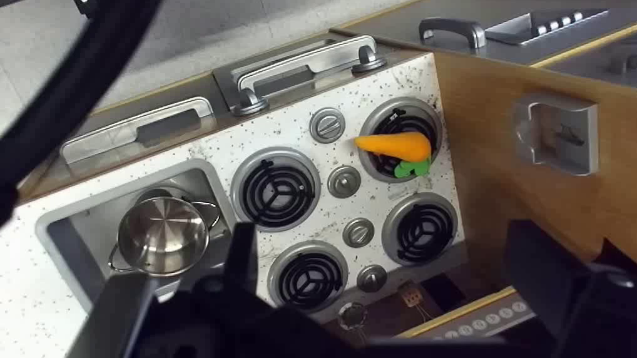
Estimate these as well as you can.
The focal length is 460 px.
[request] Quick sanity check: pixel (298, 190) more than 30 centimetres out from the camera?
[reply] yes
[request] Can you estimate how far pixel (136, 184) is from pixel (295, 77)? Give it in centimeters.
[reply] 29.4 centimetres
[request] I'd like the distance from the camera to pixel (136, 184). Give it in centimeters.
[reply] 62.5 centimetres
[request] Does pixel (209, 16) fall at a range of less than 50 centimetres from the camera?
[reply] no
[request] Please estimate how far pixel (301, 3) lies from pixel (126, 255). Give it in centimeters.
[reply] 76.0 centimetres
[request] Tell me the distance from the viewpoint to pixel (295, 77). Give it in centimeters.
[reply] 73.4 centimetres
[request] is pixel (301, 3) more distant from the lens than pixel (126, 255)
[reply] yes
